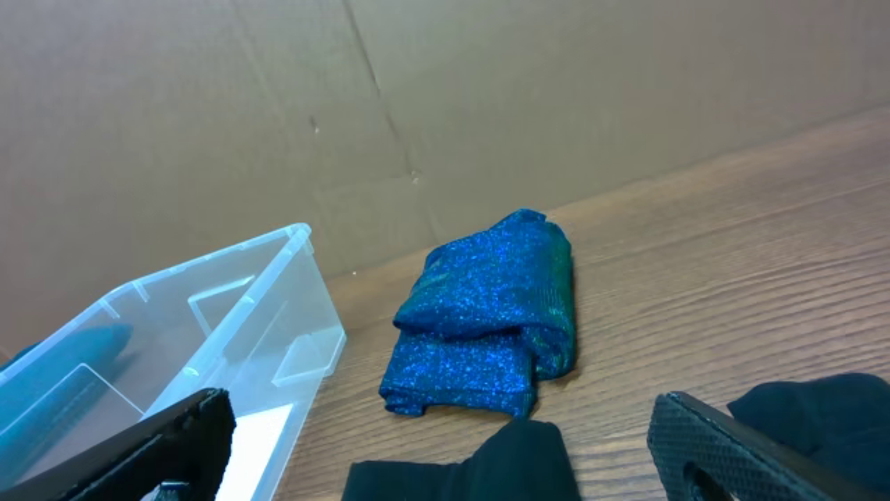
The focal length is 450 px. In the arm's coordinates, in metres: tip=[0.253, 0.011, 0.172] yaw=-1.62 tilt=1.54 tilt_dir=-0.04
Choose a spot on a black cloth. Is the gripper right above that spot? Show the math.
Black cloth: at (823, 416)
Going straight down, the gripper lands: below the image
Gap right in the image ≈ 0.154 m
Gap up in the image ≈ 0.109 m
Image right, in the arm's axes = (cos(yaw), sin(yaw)) = (cos(-1.62), sin(-1.62)) = (-0.049, -0.999)
Image up, in the arm's axes = (-sin(yaw), cos(yaw)) = (0.999, -0.049)
Move = gap right × image right + gap up × image up = 0.154 × (-0.049, -0.999) + 0.109 × (0.999, -0.049) = (0.101, -0.159) m
Target = tip + move = (0.253, 0.011) + (0.101, -0.159) = (0.354, -0.148) m
Length of the move = √(0.101² + (-0.159)²) = 0.188 m
Lined up (within 0.02 m)? 0.188 ≥ 0.02, so no
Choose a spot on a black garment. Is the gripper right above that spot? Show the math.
Black garment: at (518, 471)
Going straight down, the gripper lands: below the image
Gap right in the image ≈ -0.016 m
Gap up in the image ≈ 0.114 m
Image right, in the arm's axes = (cos(yaw), sin(yaw)) = (cos(-1.62), sin(-1.62)) = (-0.049, -0.999)
Image up, in the arm's axes = (-sin(yaw), cos(yaw)) = (0.999, -0.049)
Move = gap right × image right + gap up × image up = -0.016 × (-0.049, -0.999) + 0.114 × (0.999, -0.049) = (0.115, 0.010) m
Target = tip + move = (0.253, 0.011) + (0.115, 0.010) = (0.368, 0.021) m
Length of the move = √(0.115² + 0.010²) = 0.115 m
Lined up (within 0.02 m)? 0.115 ≥ 0.02, so no
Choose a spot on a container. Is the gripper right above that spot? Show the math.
Container: at (270, 336)
Going straight down, the gripper lands: below the image
Gap right in the image ≈ -0.193 m
Gap up in the image ≈ 0.236 m
Image right, in the arm's axes = (cos(yaw), sin(yaw)) = (cos(-1.62), sin(-1.62)) = (-0.049, -0.999)
Image up, in the arm's axes = (-sin(yaw), cos(yaw)) = (0.999, -0.049)
Move = gap right × image right + gap up × image up = -0.193 × (-0.049, -0.999) + 0.236 × (0.999, -0.049) = (0.245, 0.181) m
Target = tip + move = (0.253, 0.011) + (0.245, 0.181) = (0.498, 0.192) m
Length of the move = √(0.245² + 0.181²) = 0.305 m
Lined up (within 0.02 m)? 0.305 ≥ 0.02, so no
